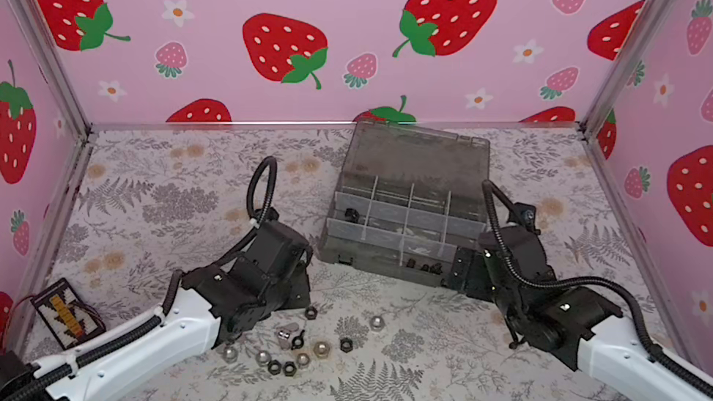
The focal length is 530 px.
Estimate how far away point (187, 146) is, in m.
1.202
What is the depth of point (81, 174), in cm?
116.7
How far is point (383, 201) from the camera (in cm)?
108.4
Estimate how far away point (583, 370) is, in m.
0.569
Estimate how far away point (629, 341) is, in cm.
54.1
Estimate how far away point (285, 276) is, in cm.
66.6
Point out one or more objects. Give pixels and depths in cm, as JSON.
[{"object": "grey plastic compartment organizer box", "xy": [414, 185], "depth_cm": 114.9}]
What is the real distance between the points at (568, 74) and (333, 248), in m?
0.648
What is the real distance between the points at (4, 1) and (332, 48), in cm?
62.2
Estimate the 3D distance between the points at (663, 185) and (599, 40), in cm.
31.7
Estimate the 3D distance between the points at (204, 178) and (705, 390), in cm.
90.0
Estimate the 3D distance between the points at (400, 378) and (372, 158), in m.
0.477
